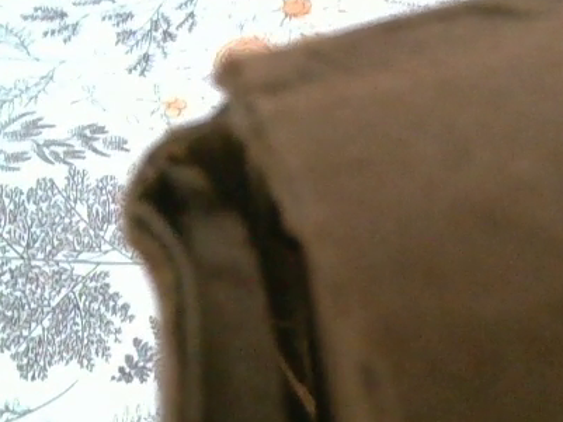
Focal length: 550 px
Relative to the camera, the surface at x=41, y=110 is deeper than the surface at x=54, y=310 by 0.049 meters.
The z-distance from the camera to the surface at x=55, y=132 is 0.310 meters.
The estimated depth of the surface at x=150, y=20 from the camera is 0.347 meters.
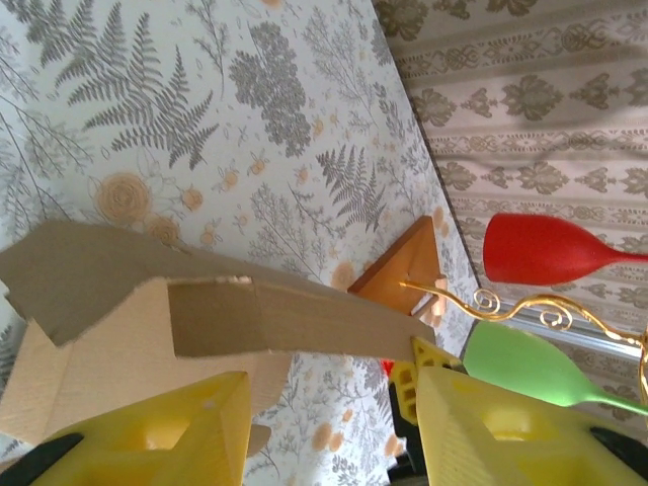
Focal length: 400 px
Relative to the camera, the surface at x=633, y=106 is deeper than the surface at x=66, y=136 by 0.176 meters.
The z-distance from the camera to the surface at x=560, y=282 is 0.403 meters.
The estimated depth of the surface at x=435, y=433 from the camera is 0.078 meters.
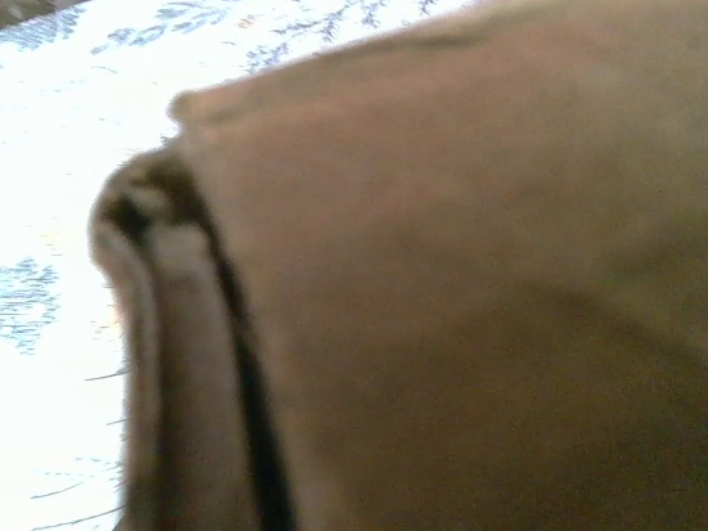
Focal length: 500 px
Relative to the camera, the surface at x=521, y=131 is deeper than the surface at x=591, y=297 by 0.031 meters.
The z-distance from the camera to the surface at x=233, y=104 is 0.239 meters.
The estimated depth of the surface at x=136, y=40 from the camera is 0.280 meters.
